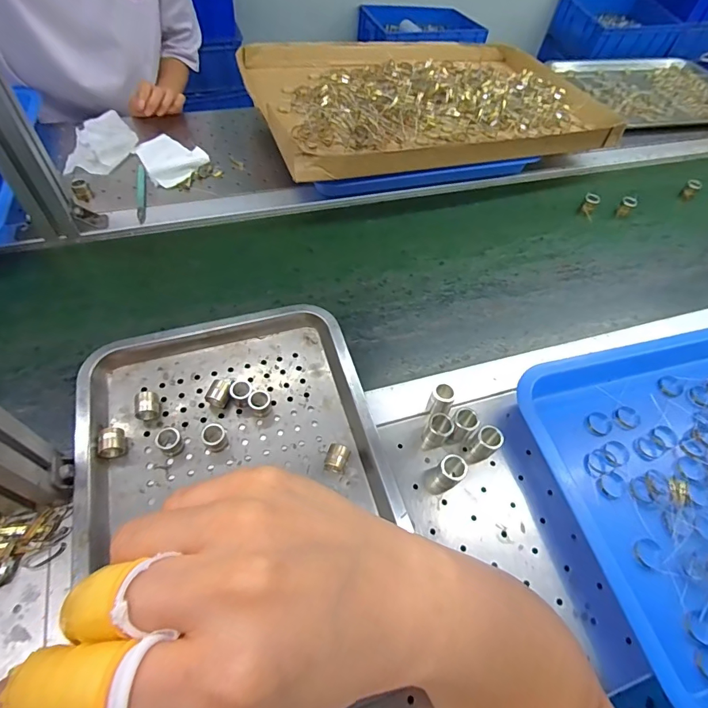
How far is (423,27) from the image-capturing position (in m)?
1.701

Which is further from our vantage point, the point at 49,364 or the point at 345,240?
the point at 345,240

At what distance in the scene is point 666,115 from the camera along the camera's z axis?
81.8cm

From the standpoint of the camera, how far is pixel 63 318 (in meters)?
0.461

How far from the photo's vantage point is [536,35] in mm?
2016

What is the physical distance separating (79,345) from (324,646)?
1.453 feet

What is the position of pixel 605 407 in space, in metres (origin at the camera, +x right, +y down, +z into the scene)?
(0.259, 0.055, 0.437)

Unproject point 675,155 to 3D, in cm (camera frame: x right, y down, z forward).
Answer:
(55.6, -34.3, 73.6)

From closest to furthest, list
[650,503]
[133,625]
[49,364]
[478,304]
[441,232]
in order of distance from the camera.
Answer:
[133,625] → [650,503] → [49,364] → [478,304] → [441,232]

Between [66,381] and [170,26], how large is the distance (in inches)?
25.39

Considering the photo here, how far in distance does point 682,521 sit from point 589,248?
14.40 inches

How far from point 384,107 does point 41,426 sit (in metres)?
0.584

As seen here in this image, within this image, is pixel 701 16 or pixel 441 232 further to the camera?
pixel 701 16

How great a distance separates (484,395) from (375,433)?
126 mm

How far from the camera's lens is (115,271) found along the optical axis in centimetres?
50.7

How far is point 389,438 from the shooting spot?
405 mm

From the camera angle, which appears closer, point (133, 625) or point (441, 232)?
point (133, 625)

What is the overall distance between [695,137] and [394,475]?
0.861 m

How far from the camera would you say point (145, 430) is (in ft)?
1.270

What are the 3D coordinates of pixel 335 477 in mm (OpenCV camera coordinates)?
(-17, 110, 380)

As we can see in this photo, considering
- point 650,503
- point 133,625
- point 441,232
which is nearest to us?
point 133,625

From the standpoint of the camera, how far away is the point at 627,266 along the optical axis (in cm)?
57.7

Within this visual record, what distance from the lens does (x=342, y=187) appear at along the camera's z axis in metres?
0.598
